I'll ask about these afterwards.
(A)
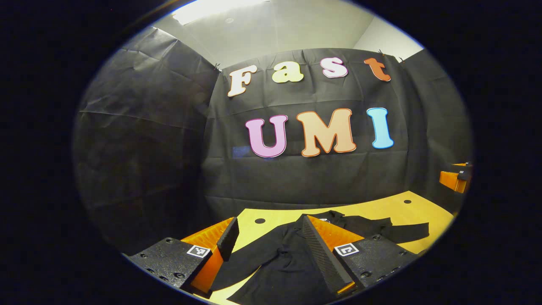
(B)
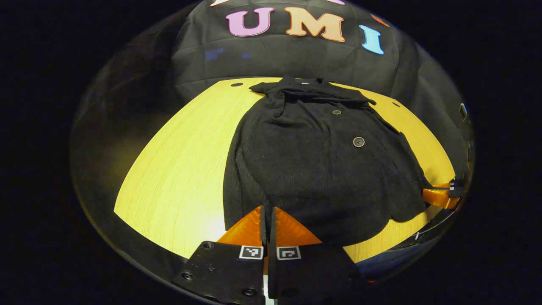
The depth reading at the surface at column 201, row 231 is 10.9 cm.
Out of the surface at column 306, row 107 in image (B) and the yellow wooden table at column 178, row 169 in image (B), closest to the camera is the yellow wooden table at column 178, row 169 in image (B).
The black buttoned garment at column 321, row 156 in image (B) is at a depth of 17.8 cm.
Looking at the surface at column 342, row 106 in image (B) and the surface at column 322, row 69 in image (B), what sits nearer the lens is the surface at column 342, row 106 in image (B).
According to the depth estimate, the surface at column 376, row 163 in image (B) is 15.9 cm from the camera.
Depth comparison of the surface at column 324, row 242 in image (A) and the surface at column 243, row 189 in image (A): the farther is the surface at column 243, row 189 in image (A).
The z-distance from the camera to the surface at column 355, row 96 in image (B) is 29.9 cm.
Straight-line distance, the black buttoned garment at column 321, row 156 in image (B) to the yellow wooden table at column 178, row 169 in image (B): 21.3 cm.
